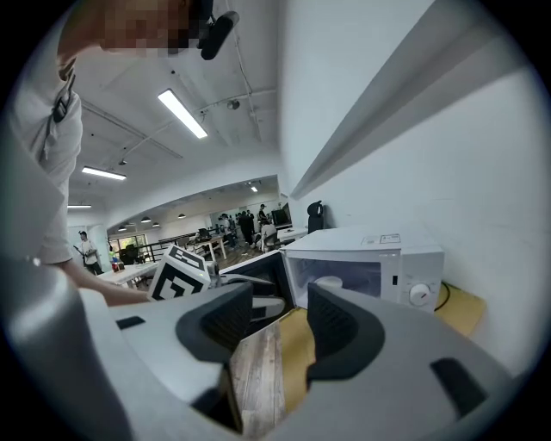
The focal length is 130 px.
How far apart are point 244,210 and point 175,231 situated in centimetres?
285.9

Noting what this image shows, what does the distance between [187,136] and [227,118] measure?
3.830 ft

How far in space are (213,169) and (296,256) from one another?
371.0 centimetres

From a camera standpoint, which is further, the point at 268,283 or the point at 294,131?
the point at 294,131

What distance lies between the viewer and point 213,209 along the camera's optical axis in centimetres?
428.1

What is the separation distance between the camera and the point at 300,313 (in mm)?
427

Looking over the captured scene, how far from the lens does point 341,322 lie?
0.06 m

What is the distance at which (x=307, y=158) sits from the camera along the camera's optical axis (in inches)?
46.79

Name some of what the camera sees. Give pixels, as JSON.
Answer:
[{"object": "dish", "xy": [328, 282]}]

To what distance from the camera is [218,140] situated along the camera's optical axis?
118.45 inches

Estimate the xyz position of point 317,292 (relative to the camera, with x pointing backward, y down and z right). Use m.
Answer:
(-0.090, 0.055, 0.030)

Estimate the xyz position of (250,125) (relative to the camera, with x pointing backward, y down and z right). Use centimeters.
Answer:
(-264.7, -226.4, -65.5)

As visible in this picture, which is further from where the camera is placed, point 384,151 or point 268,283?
point 384,151

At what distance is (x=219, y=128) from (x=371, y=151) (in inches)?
125.11

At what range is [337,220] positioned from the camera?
1.22 meters

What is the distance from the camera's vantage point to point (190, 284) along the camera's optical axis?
0.12 meters

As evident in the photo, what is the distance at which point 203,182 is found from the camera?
325.7 centimetres

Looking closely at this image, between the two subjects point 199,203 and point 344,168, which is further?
point 199,203
